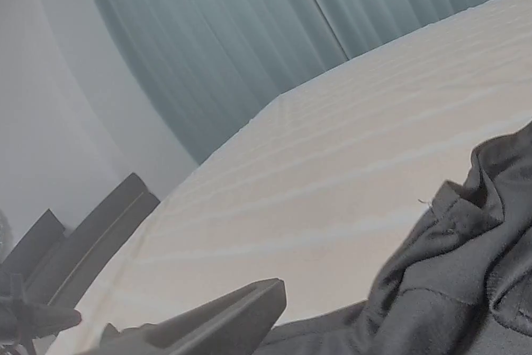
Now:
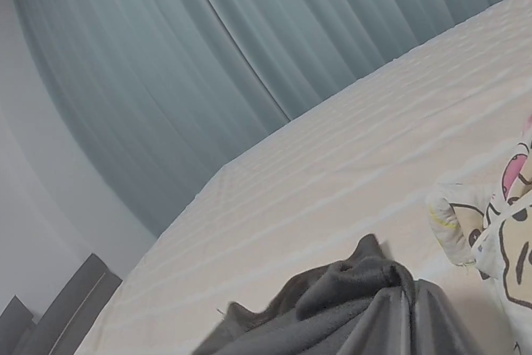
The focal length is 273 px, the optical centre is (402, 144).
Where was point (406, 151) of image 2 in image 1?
[524, 73]
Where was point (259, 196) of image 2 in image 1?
[339, 113]
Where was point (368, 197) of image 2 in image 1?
[491, 106]
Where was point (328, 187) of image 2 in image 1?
[434, 100]
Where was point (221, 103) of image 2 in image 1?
[281, 36]
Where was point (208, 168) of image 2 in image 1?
[259, 100]
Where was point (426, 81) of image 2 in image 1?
[521, 24]
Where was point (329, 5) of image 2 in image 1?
out of view
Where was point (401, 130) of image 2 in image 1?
[509, 58]
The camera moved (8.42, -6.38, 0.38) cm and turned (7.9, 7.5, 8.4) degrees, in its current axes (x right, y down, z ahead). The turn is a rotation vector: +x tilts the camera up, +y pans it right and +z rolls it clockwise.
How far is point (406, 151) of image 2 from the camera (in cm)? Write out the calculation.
Same point in image 1: (524, 73)
Lens distortion: too large to triangulate
Estimated depth: about 31.2 cm
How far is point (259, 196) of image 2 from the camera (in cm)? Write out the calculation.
Same point in image 1: (339, 113)
Lens distortion: too large to triangulate
Estimated depth: about 46.3 cm
